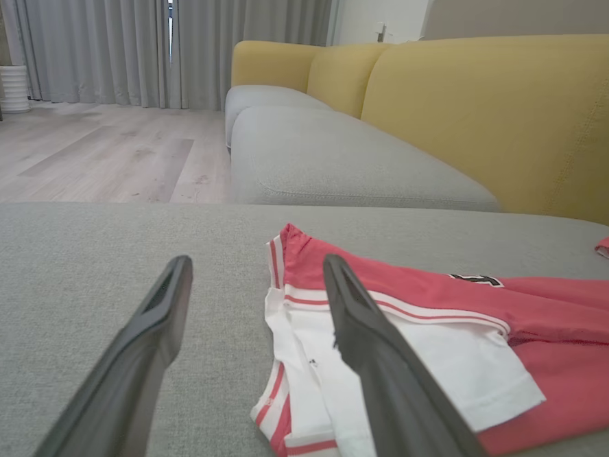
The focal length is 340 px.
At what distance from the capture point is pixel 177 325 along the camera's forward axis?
7.9cm

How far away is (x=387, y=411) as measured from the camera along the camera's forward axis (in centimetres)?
6.8

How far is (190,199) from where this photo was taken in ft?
4.50

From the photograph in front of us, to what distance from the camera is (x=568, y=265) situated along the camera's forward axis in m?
0.41

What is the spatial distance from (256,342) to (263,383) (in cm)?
3.2

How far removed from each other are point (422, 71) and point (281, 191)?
832 millimetres

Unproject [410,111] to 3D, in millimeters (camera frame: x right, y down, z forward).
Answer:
(368, -412, 1250)

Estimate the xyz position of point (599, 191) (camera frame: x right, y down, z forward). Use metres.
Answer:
(0.583, -0.072, 0.729)

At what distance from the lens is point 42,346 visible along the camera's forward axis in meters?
0.20

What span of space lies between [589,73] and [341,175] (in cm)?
48.8

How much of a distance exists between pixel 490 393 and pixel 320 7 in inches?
151.99

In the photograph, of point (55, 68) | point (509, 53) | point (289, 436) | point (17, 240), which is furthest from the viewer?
point (55, 68)

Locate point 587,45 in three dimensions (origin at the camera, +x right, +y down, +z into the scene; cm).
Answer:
(54.3, -35.3, 70.3)

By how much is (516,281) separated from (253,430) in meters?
0.26

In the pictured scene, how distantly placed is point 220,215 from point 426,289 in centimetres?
24.7

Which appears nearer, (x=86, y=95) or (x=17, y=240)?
(x=17, y=240)

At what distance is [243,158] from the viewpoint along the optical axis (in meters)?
0.89

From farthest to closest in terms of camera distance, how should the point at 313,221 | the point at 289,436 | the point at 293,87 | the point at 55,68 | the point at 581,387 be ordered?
1. the point at 55,68
2. the point at 293,87
3. the point at 313,221
4. the point at 581,387
5. the point at 289,436

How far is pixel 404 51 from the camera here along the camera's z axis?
138.1 cm

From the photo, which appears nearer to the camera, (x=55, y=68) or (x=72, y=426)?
(x=72, y=426)

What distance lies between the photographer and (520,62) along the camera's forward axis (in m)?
0.82

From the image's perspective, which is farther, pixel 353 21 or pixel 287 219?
pixel 353 21

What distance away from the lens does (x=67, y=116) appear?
2.52 meters
